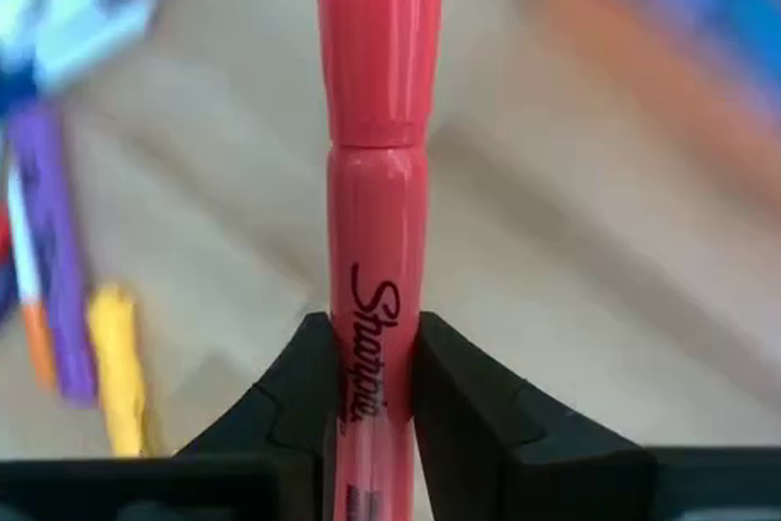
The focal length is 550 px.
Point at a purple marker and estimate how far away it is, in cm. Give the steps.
Pixel: (34, 126)
Edges: (30, 103), (81, 405)
Size in the image = sqrt((81 - 30)**2 + (405 - 103)**2) = 306 px
True size ~ 13.0 cm
Depth = focal length * true size / size in the image = 550 * 13.0 / 306 = 23.4 cm
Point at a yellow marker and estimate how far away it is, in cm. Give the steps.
Pixel: (114, 332)
Edges: (98, 375), (141, 368)
Size in the image = sqrt((141 - 98)**2 + (375 - 368)**2) = 44 px
True size ~ 1.9 cm
Depth = focal length * true size / size in the image = 550 * 1.9 / 44 = 23.8 cm
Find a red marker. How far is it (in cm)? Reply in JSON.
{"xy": [379, 7], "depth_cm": 8.0}
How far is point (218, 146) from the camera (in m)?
0.22
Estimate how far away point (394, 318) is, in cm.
9.0
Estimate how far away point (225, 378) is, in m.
0.23
